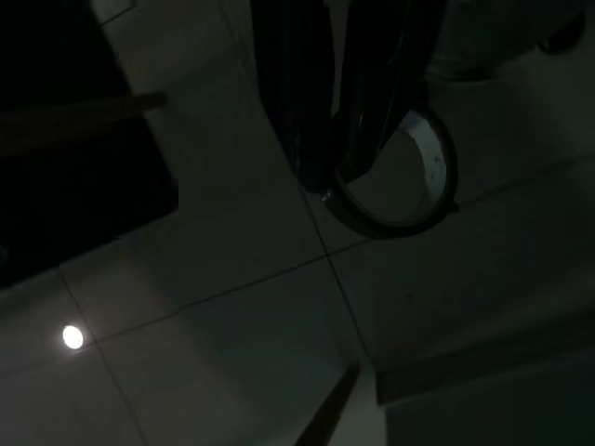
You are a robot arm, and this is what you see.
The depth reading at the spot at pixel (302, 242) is 77.1 cm.
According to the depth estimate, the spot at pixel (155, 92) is 75.3 cm from the camera.
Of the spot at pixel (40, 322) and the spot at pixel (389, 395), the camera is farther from the spot at pixel (40, 322).
